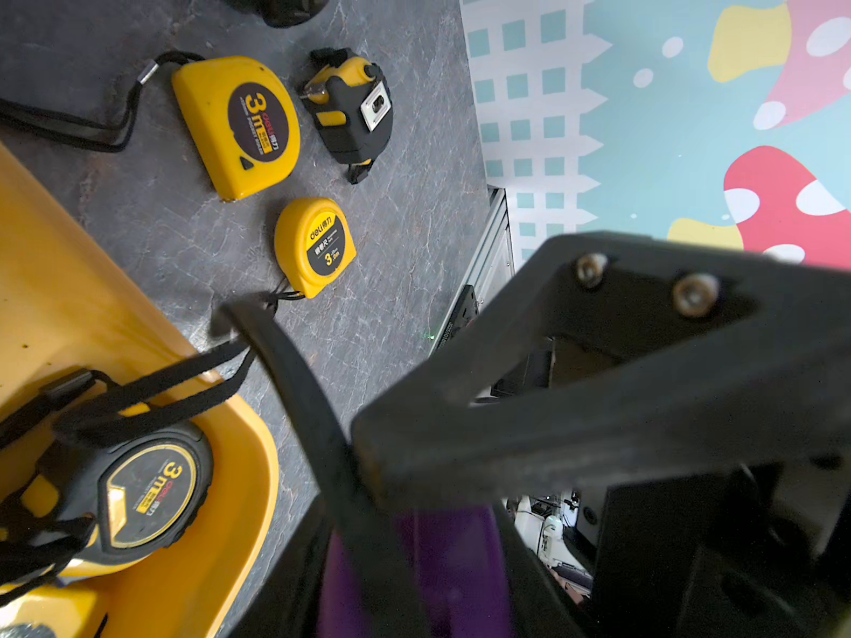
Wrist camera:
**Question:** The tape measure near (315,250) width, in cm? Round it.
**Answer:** I'd estimate 6 centimetres.

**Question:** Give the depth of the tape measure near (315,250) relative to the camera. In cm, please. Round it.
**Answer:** Close to 24 centimetres.

